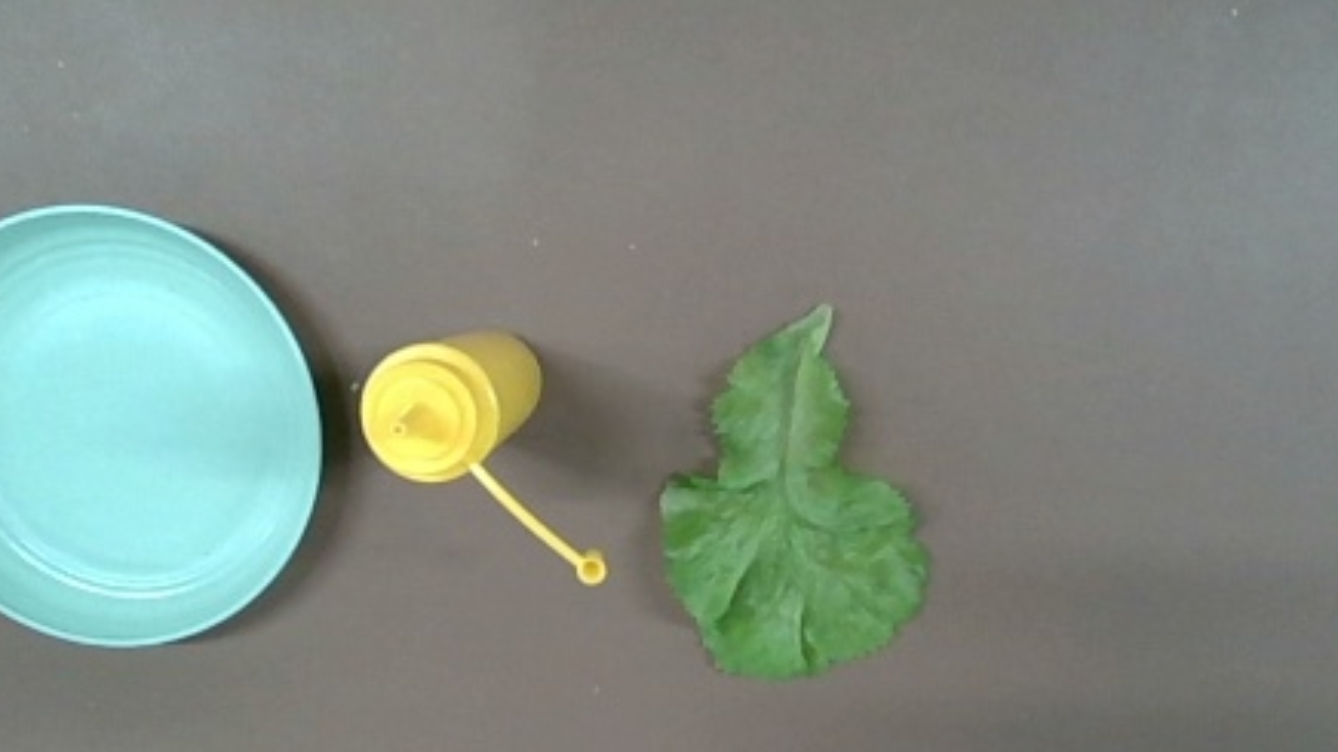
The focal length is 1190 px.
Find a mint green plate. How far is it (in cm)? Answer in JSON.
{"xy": [102, 440], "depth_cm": 54.7}
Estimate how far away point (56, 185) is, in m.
0.532
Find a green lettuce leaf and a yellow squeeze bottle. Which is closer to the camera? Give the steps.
Green lettuce leaf: pixel (799, 566), depth ≈ 54.7 cm
Yellow squeeze bottle: pixel (443, 403), depth ≈ 39.3 cm
Depths: 39.3 < 54.7
Closer to the camera: yellow squeeze bottle
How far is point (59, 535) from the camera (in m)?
0.554
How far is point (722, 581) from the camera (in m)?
0.547
